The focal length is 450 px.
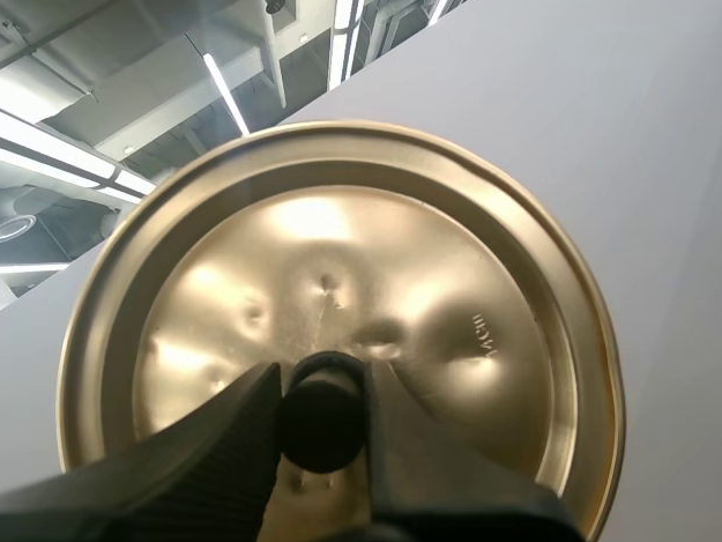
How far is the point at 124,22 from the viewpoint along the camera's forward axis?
1.587 meters

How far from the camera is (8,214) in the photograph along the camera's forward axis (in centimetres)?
129.0

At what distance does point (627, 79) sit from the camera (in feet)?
1.621

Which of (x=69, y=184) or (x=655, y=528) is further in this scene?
(x=69, y=184)

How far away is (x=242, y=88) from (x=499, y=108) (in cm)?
195.8

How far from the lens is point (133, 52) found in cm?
163.3

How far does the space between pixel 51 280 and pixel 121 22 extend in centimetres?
158.3

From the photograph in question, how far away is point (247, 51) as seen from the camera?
79.28 inches

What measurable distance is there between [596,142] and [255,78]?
202.5cm

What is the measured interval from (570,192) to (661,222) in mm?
117

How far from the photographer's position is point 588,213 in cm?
48.6

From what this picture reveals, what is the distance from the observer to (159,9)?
160.5cm

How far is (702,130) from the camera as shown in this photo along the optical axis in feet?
1.636

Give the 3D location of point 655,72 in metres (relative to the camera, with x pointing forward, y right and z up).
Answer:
(0.496, 0.333, 0.225)

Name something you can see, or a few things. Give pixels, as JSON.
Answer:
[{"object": "lid", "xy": [454, 316]}]

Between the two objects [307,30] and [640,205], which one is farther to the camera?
[307,30]

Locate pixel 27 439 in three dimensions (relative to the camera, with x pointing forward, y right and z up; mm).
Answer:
(392, -288, -145)
